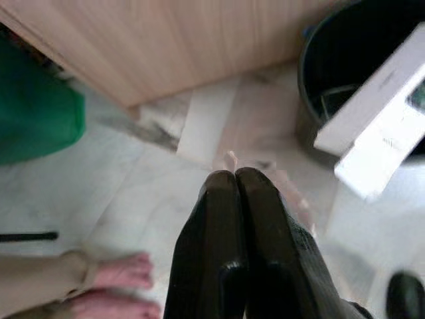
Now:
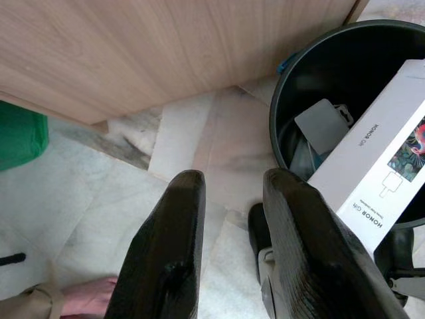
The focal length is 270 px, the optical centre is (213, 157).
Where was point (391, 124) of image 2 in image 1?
[408, 71]
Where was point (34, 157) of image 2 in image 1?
[71, 143]
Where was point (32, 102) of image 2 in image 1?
[85, 73]
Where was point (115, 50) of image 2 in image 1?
[162, 18]
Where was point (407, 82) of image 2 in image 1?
[420, 38]
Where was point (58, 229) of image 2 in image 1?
[90, 209]
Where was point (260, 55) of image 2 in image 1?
[283, 36]
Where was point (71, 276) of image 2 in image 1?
[100, 254]
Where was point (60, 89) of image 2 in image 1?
[110, 60]
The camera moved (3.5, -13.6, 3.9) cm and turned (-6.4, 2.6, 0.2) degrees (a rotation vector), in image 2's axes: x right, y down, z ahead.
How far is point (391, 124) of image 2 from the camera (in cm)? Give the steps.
Match in image 1: (408, 71)
Lens distortion: small
Without the rotation = (408, 71) rotated by (6.4, -2.6, -0.2) degrees = (397, 39)
Disparity in y = 39 − 124 = -85 px
Pixels from centre = 39 − 157 = -118 px
Depth = (focal length × move down − pixels from centre × move ahead) / disparity = (270 × (-13.6) − (-118) × 3.9) / (-85) = (-3672 − (-460.2)) / (-85) = -3211.8 / (-85) = 37.8 cm
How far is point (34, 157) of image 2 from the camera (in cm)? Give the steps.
Match in image 1: (71, 143)
Lens distortion: small
Without the rotation = (71, 143) rotated by (6.4, -2.6, -0.2) degrees = (53, 112)
Disparity in y = 112 − 157 = -45 px
Pixels from centre = 112 − 157 = -45 px
Depth = (focal length × move down − pixels from centre × move ahead) / disparity = (270 × (-13.6) − (-45) × 3.9) / (-45) = (-3672 − (-175.5)) / (-45) = -3496.5 / (-45) = 77.7 cm
